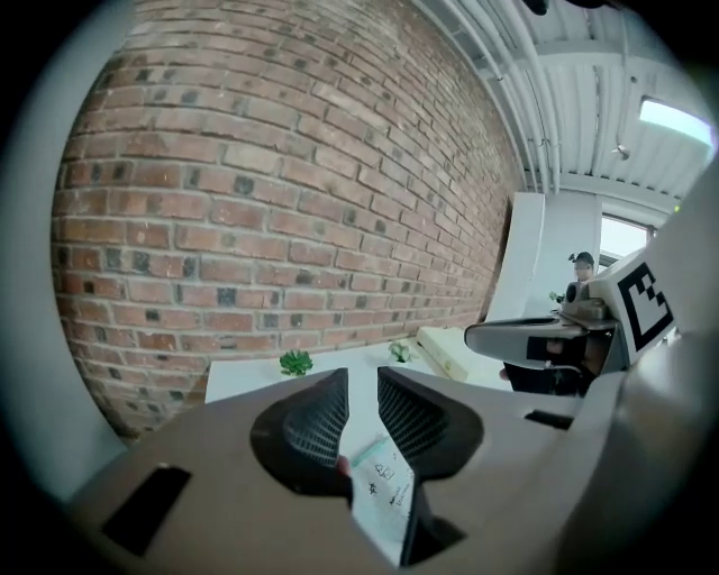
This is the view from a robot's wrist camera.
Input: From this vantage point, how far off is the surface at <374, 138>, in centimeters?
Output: 39.0 cm.
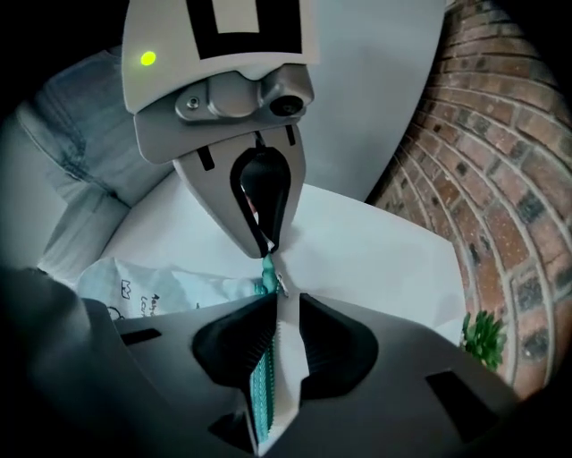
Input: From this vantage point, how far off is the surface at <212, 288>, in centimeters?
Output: 10.9 cm.
